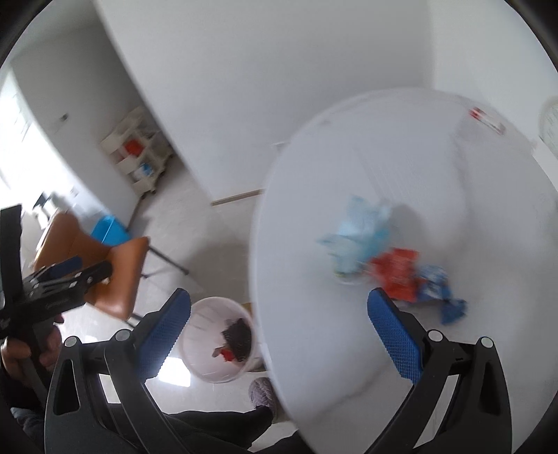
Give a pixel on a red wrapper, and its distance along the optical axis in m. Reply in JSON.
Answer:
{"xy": [398, 276], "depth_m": 0.242}

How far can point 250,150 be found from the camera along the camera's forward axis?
1.254 m

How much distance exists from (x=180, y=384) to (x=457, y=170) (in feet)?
4.895

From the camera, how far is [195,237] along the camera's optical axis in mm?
1480

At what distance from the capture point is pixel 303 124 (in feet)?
3.666

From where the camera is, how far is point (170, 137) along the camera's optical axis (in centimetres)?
109.9

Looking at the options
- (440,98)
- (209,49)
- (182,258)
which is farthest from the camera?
(182,258)

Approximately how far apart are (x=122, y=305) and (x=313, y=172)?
96.3 centimetres

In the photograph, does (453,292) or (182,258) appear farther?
(182,258)

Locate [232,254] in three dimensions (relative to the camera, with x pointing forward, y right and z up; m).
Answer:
(1.307, -0.282, -0.157)

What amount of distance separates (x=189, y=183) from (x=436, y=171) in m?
1.979

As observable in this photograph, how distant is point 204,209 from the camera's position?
63.73 inches

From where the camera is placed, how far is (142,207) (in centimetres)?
194.9

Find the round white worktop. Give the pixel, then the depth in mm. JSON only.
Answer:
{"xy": [436, 147], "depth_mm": 401}

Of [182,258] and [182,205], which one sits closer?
[182,258]

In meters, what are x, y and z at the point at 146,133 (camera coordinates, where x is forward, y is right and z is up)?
(1.959, -1.510, 1.094)

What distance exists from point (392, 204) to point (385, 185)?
0.049m

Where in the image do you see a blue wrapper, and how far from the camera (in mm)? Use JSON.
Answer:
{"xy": [443, 293], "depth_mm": 225}

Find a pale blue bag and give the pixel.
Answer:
[359,238]

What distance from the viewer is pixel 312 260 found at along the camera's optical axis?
13.00 inches

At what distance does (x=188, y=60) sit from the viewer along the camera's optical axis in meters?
0.748
